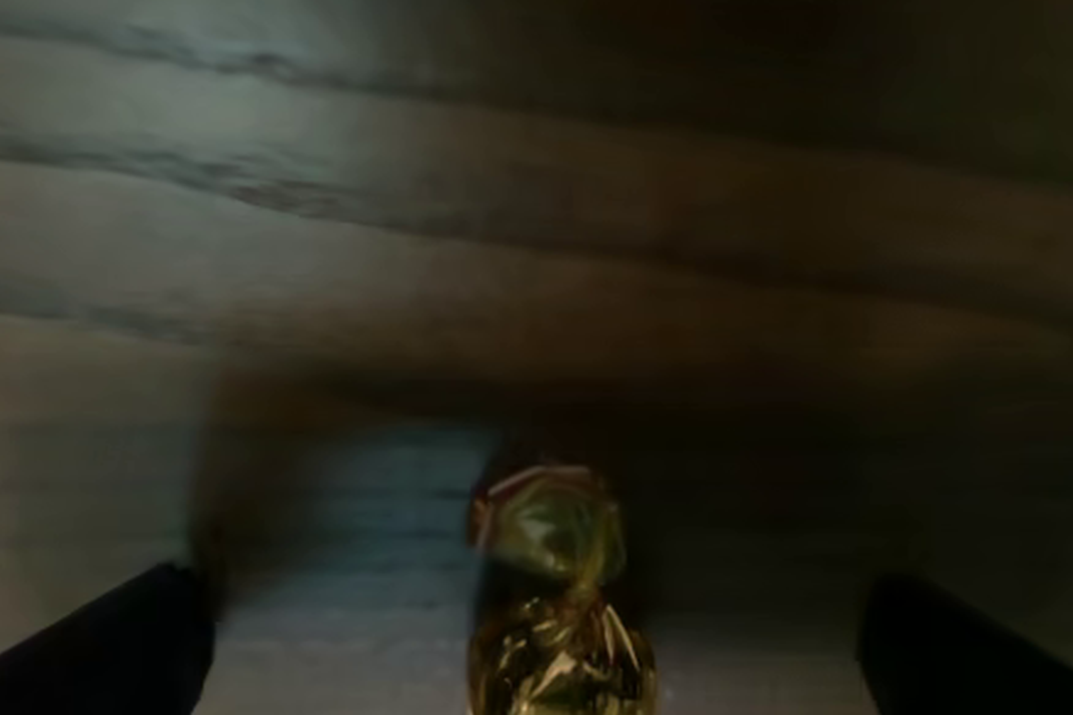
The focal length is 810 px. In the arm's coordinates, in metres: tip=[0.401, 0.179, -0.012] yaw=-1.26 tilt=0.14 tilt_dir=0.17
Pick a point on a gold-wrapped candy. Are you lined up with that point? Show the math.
Gold-wrapped candy: at (562, 681)
Going straight down, the gripper lands at: (547, 572)
Offset right in the picture ≈ 0.001 m
Offset up in the picture ≈ -0.006 m
Picture right, in the arm's axes = (cos(yaw), sin(yaw)) = (cos(-1.26), sin(-1.26)) = (0.306, -0.952)
Picture up, in the arm's axes = (-sin(yaw), cos(yaw)) = (0.952, 0.306)
Move = offset right * picture right + offset up * picture up = 0.001 * (0.306, -0.952) + (-0.006) * (0.952, 0.306) = (-0.005, -0.003) m
Target = tip + move = (0.401, 0.179) + (-0.005, -0.003) = (0.396, 0.176) m
Length of the move = sqrt((-0.005)^2 + (-0.003)^2) = 0.006 m
Lined up (within 0.02 m)? 0.006 < 0.02, so yes
